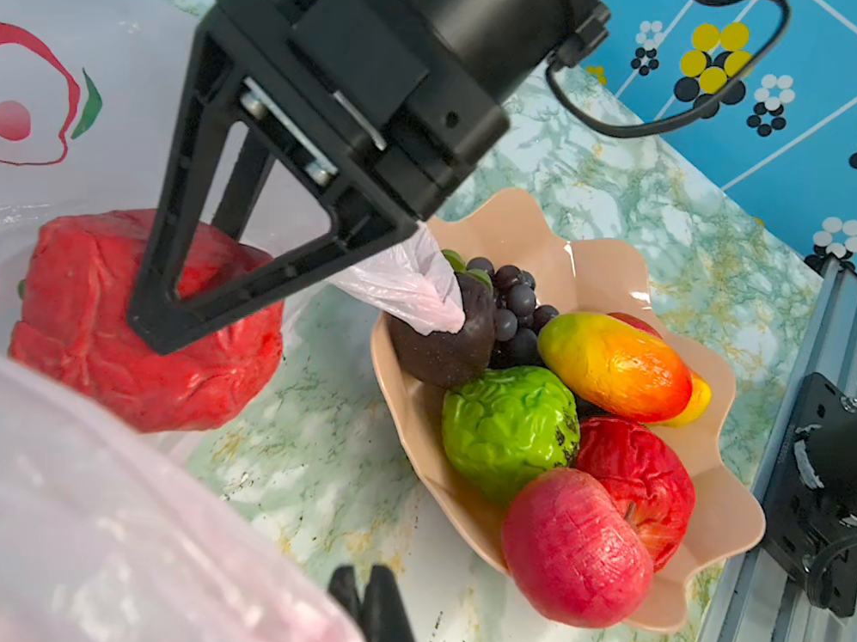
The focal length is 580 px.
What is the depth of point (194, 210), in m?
0.146
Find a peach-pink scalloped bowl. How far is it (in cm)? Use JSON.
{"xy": [589, 274], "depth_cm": 42.1}
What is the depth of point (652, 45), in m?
0.703
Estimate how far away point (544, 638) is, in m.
0.313
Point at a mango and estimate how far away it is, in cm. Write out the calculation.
Location: (617, 363)
Endpoints: (598, 404), (633, 327)
Span in pixels = √((633 - 598)² + (404 - 327)²) = 85 px
Physical span ≈ 4.3 cm
Depth = focal length × physical span / span in pixels = 580 × 4.3 / 85 = 29.3 cm
